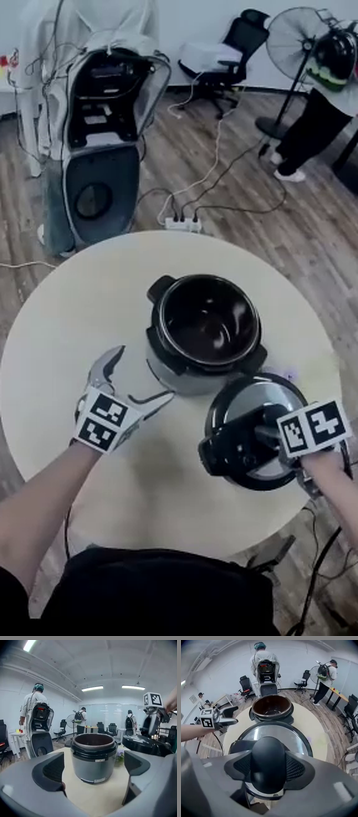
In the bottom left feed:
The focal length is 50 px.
distance from camera to the surface at [106, 755] = 0.17 m.
the surface at [73, 704] distance from the surface at [106, 755] = 4.66 m.
the pot @ [94, 743]–the surface at [86, 701] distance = 4.41 m.
the surface at [73, 704] depth beyond the surface at [117, 715] = 0.88 m.
closest between the surface at [84, 724] and the pot @ [94, 743] = The pot @ [94, 743].
camera-to-surface at [109, 688] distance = 3.13 m.
